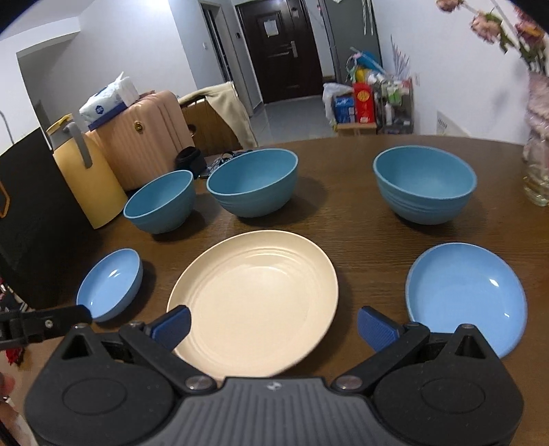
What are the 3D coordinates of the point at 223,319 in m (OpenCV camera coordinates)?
(-0.063, 0.084, 0.291)

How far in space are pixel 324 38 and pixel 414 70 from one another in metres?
3.118

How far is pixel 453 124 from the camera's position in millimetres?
970

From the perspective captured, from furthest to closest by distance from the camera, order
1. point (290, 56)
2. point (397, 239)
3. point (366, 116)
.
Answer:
point (290, 56) → point (366, 116) → point (397, 239)

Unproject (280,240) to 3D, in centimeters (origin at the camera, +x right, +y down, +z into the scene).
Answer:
(0.5, -1.0, 33.9)

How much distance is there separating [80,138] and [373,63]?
2.428 metres

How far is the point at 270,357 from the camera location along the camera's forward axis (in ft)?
0.786

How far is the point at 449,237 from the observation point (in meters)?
0.300

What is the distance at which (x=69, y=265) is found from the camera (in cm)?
47.0

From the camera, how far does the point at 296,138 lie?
2.712 metres

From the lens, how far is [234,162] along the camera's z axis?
1.491ft

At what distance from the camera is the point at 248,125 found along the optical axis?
2.544ft

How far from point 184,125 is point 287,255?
1.789 ft

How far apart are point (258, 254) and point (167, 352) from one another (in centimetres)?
27.7

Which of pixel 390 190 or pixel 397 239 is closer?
pixel 390 190

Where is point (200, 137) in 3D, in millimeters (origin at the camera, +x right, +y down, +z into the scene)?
(-267, -390, 816)

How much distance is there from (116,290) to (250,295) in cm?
25.4

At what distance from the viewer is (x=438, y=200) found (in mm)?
252

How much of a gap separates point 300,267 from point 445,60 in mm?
1403

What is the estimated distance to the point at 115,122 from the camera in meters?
0.511

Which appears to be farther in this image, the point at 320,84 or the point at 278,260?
the point at 320,84

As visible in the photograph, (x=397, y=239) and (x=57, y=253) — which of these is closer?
(x=397, y=239)

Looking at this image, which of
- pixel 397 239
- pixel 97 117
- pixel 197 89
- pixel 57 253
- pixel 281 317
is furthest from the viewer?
pixel 197 89
